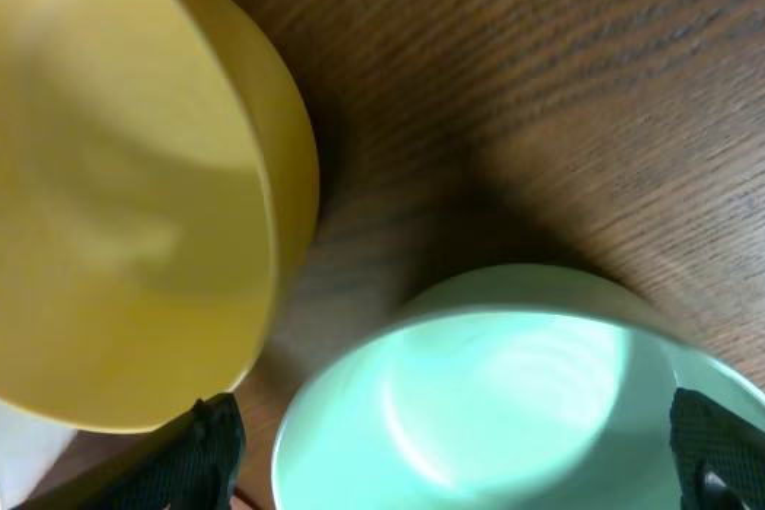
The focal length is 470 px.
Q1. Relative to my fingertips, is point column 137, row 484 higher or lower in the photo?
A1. Point column 137, row 484 is lower in the photo.

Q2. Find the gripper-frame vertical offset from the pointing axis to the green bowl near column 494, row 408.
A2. The TCP, moving up or down in the gripper's frame to center on the green bowl near column 494, row 408, needs to go 4 centimeters down.

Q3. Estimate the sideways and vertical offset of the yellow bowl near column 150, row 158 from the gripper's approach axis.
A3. Go 9 centimeters to the left and 4 centimeters up.

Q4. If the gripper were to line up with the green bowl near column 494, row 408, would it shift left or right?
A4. Right!

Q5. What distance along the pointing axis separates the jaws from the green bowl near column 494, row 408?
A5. Looks like 4 centimeters.

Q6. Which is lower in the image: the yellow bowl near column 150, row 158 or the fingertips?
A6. In the image, the fingertips appear lower than the yellow bowl near column 150, row 158.

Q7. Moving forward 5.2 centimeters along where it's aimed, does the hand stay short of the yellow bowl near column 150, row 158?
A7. yes

